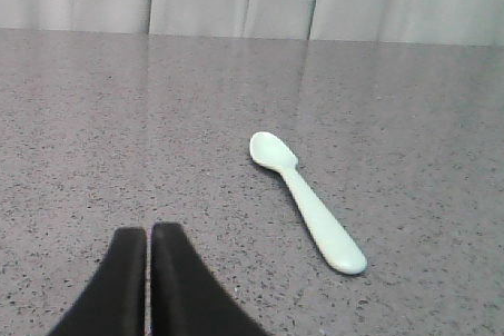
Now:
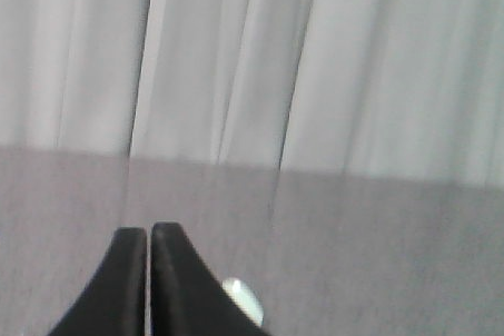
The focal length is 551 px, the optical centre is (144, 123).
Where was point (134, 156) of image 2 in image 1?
[153, 32]
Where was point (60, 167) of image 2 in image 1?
[77, 44]
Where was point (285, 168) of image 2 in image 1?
[314, 38]
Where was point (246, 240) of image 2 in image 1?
[276, 100]
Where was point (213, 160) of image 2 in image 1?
[237, 33]
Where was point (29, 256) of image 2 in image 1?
[49, 119]
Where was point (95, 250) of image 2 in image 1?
[117, 113]
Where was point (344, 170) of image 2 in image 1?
[378, 37]
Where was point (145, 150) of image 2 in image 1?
[165, 27]
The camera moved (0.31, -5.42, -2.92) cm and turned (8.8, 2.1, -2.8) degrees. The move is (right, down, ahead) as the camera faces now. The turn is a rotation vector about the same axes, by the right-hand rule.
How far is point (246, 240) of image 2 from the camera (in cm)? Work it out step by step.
Same point in image 1: (276, 100)
Lens distortion: small
Without the rotation = (276, 100) rotated by (-8.8, -2.1, 2.8) degrees = (254, 191)
Disparity in y = 191 - 240 = -49 px
Pixels from centre = 191 - 123 = 68 px
Depth = (focal length × move down - pixels from centre × move ahead) / disparity = (551 × (-5.42) - 68 × (-2.92)) / (-49) = (-2986.42 - (-198.56)) / (-49) = -2787.86 / (-49) = 56.9 cm
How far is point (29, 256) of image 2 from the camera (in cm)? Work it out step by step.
Same point in image 1: (49, 119)
Lens distortion: small
Without the rotation = (49, 119) rotated by (-8.8, -2.1, 2.8) degrees = (25, 199)
Disparity in y = 199 - 256 = -57 px
Pixels from centre = 199 - 123 = 76 px
Depth = (focal length × move down - pixels from centre × move ahead) / disparity = (551 × (-5.42) - 76 × (-2.92)) / (-57) = (-2986.42 - (-221.92)) / (-57) = -2764.5 / (-57) = 48.5 cm
